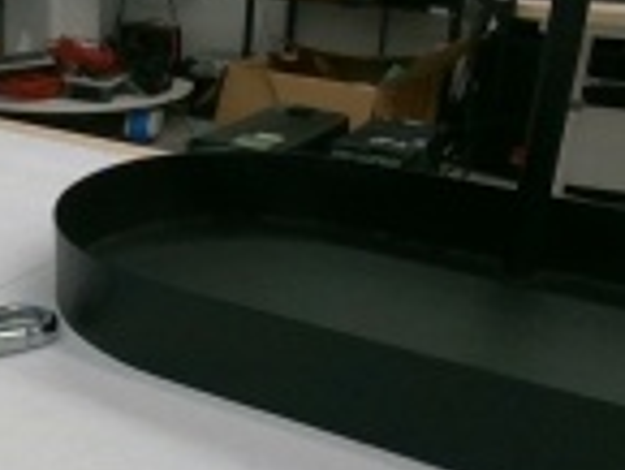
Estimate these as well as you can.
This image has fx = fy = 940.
| depth at point (84, 101) | 10 ft. |
| deeper of point (545, 97) and point (377, 45) | Point (377, 45). |
| point (84, 2) depth | 11 ft. |
| point (609, 28) depth value | 5 ft. |
| estimated 3D distance, point (377, 45) to point (545, 97) | 10 ft. |
| point (609, 28) to point (84, 2) dist | 7 ft. |
| true distance point (71, 463) to point (84, 101) | 10 ft. |
